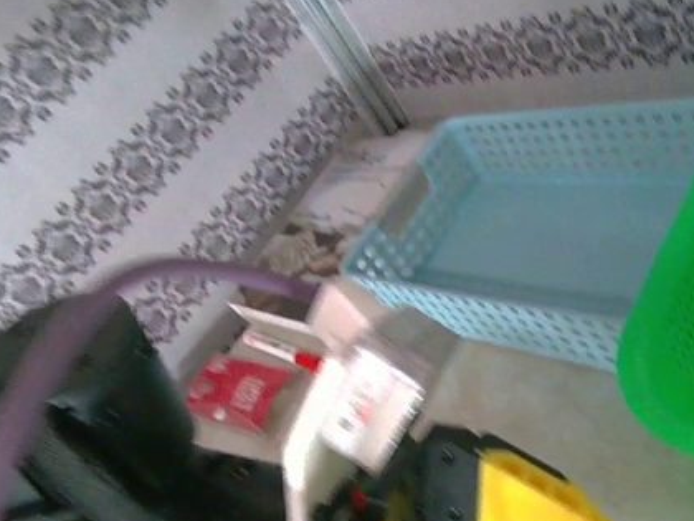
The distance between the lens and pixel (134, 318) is 21.4 cm.
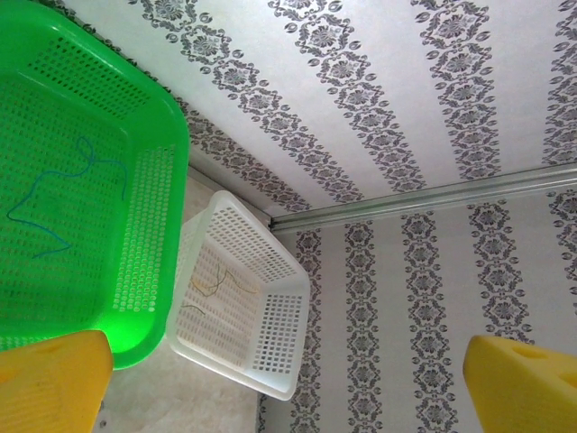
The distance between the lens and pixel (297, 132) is 59.6 cm.
